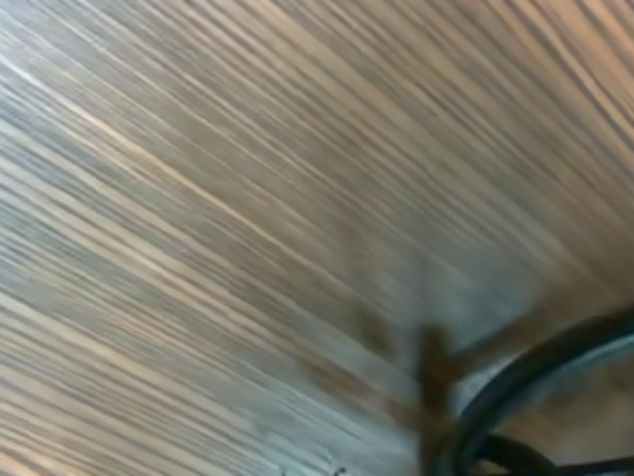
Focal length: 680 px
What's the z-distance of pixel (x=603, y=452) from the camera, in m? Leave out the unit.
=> 0.158
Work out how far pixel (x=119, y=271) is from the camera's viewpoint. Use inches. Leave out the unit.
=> 4.8
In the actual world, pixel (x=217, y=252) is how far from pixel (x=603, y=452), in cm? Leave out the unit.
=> 10.5
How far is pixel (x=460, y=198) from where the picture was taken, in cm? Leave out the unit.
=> 12.9
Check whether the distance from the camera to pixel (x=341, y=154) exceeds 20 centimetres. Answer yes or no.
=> no
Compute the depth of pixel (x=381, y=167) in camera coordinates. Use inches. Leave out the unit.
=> 4.9
